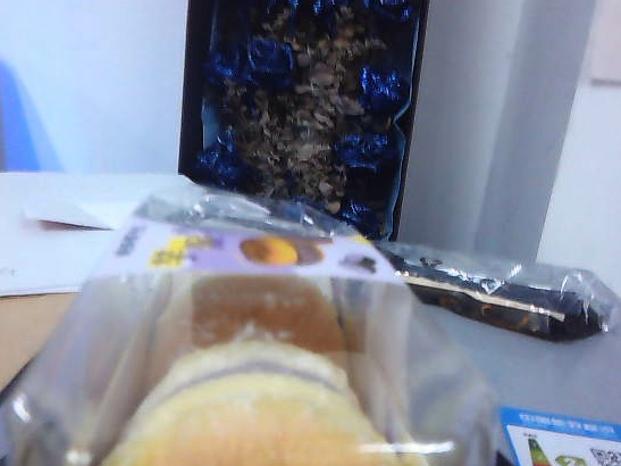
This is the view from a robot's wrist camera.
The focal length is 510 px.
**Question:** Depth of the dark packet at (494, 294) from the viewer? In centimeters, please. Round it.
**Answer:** Around 24cm.

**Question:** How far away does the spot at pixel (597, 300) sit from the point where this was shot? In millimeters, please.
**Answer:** Estimated at 235mm.

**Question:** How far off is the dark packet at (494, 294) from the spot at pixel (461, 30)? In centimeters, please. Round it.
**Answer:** Approximately 41cm.

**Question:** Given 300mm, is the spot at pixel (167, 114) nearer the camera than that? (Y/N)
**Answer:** N

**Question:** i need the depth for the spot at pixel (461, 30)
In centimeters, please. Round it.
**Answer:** Depth: 56cm.

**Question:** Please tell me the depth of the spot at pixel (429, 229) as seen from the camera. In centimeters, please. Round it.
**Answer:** Looks like 63cm.

